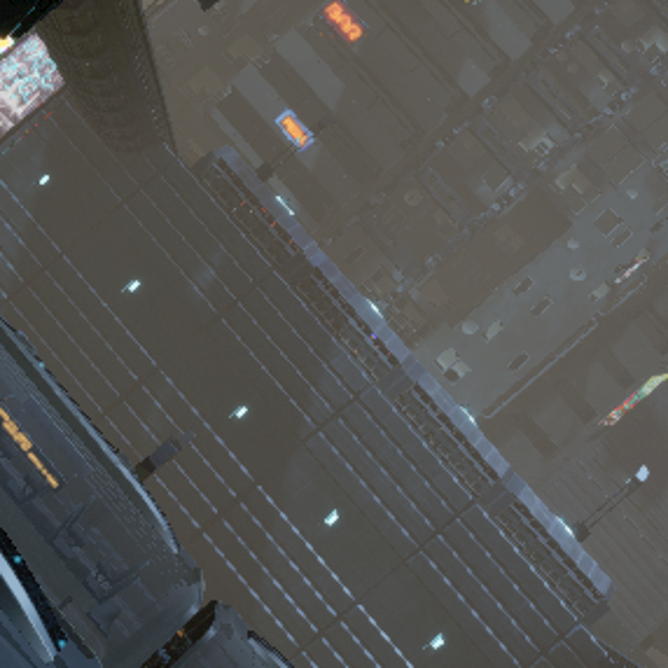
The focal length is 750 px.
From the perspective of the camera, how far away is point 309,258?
101ft

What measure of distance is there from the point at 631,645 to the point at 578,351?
1599 cm

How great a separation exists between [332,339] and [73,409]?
17795 mm

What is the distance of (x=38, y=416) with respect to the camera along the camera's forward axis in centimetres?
1374

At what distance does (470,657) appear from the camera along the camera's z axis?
2960 cm

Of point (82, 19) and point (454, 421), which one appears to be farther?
point (454, 421)

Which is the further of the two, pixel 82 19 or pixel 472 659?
pixel 472 659

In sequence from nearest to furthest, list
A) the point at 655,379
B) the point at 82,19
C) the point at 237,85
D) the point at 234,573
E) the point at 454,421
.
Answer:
1. the point at 82,19
2. the point at 234,573
3. the point at 454,421
4. the point at 237,85
5. the point at 655,379

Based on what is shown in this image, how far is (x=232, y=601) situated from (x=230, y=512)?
3.47 metres

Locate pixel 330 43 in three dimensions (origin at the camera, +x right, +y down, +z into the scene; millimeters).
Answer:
(-515, -15646, 41249)

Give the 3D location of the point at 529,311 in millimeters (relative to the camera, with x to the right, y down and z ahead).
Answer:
(10498, -1185, 44132)

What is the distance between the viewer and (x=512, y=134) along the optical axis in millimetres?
45097

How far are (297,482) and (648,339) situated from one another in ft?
86.1

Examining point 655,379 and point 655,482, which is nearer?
point 655,482

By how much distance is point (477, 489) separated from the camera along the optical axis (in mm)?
30676

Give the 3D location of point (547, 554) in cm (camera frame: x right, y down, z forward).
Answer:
(813, 874, 3085)

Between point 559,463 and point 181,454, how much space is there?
23.4 m

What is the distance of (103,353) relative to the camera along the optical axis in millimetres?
28604

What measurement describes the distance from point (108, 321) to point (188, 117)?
1832cm

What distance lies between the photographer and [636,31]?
152 feet

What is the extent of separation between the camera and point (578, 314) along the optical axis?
44.5 metres

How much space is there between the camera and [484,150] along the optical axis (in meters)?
44.8

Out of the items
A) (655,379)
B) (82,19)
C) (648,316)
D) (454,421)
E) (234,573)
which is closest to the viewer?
(82,19)
